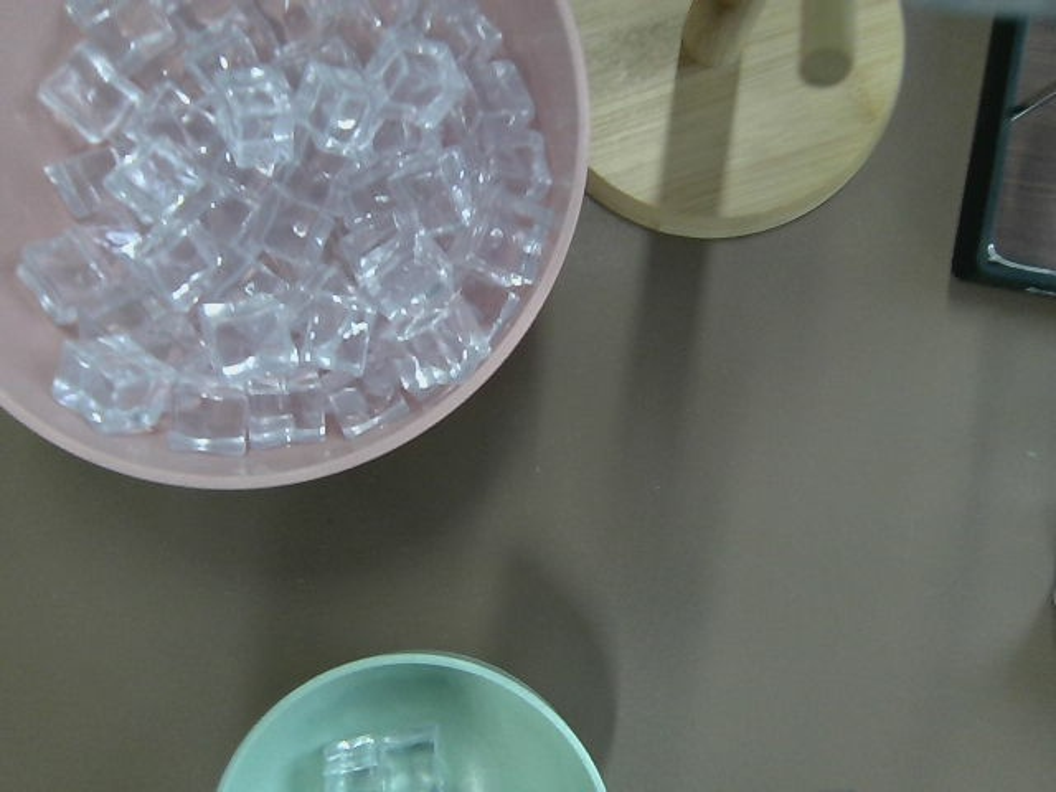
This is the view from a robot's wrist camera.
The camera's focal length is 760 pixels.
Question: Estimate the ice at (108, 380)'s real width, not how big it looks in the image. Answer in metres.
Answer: Approximately 0.036 m

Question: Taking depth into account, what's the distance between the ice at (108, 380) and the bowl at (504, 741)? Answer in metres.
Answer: Approximately 0.191 m

